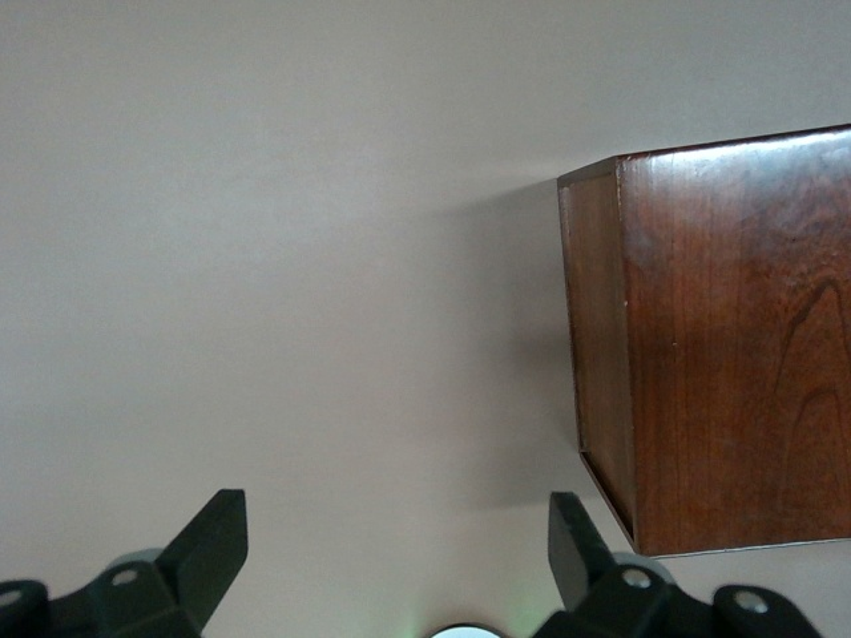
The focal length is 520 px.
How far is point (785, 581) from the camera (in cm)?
68.0
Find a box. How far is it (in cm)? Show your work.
Pixel: (718, 346)
Opposite edges: (702, 145), (736, 546)
Span in pixels = sqrt((736 - 702)^2 + (546 - 145)^2) = 402 px
Physical span: about 33.7 cm
Distance from the camera = focal length * physical span / span in pixels = 520 * 33.7 / 402 = 43.6 cm
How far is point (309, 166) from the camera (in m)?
0.595
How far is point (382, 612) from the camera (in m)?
0.708
